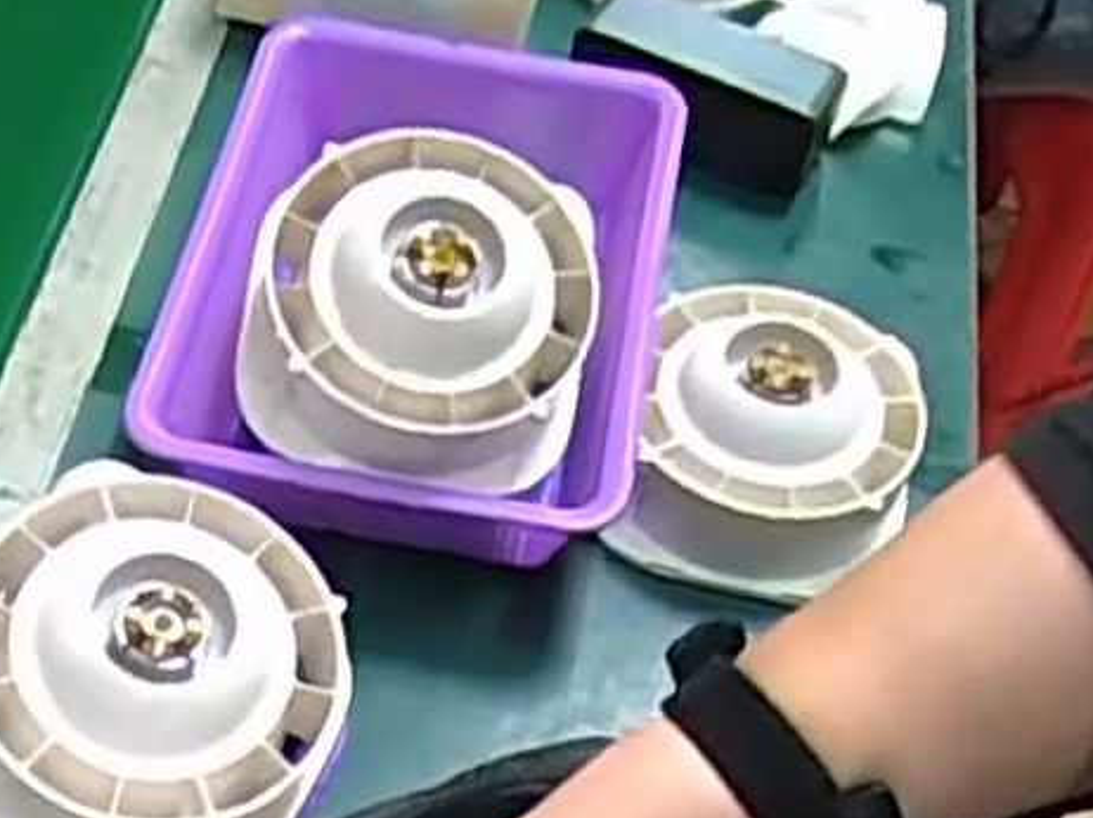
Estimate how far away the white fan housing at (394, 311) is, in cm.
69.5
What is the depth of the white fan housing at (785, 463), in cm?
75.4
